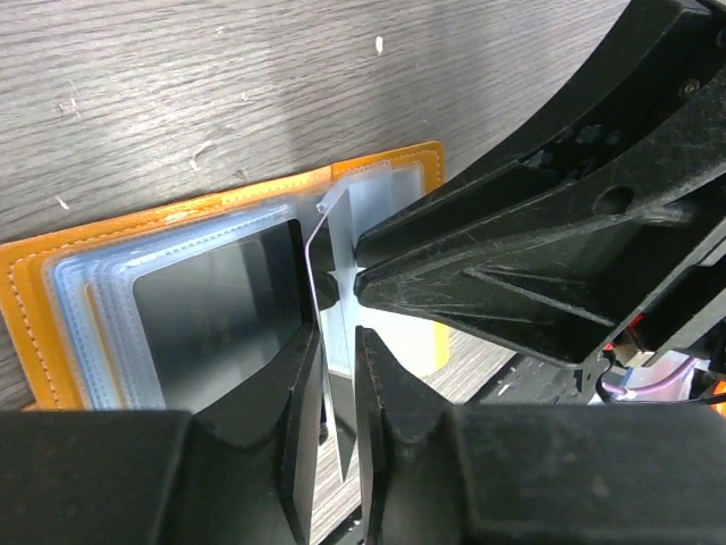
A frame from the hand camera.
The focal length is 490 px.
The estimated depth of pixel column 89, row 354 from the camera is 11.9 centimeters.
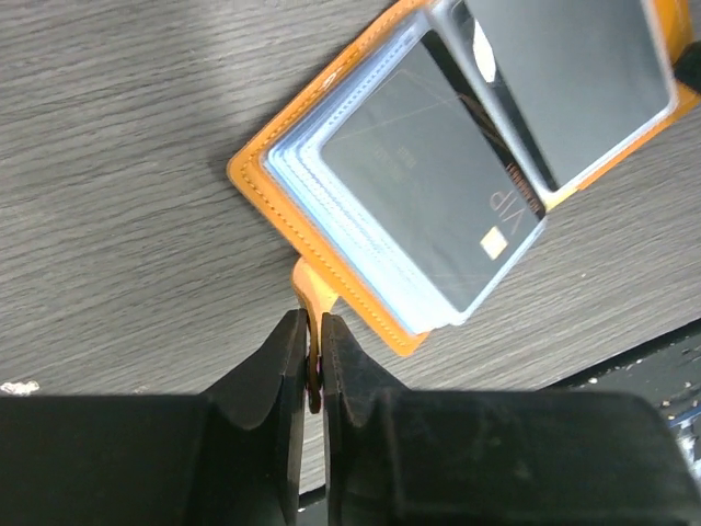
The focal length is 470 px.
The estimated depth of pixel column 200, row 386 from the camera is 17.6 centimeters.
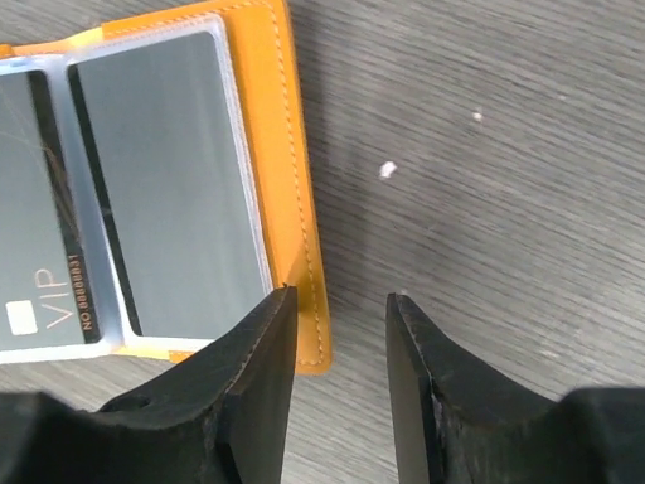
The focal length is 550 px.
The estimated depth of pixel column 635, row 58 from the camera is 13.7 centimeters.
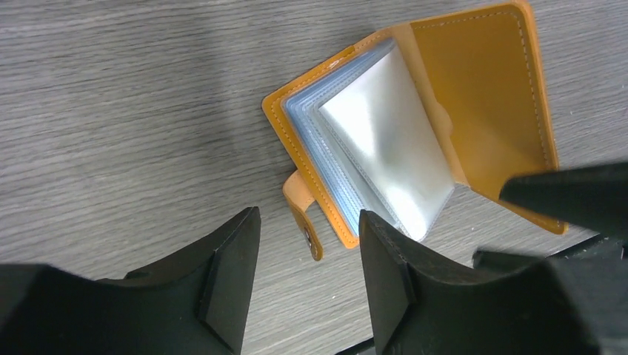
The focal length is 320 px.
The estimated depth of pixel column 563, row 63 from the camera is 22.4 centimeters.
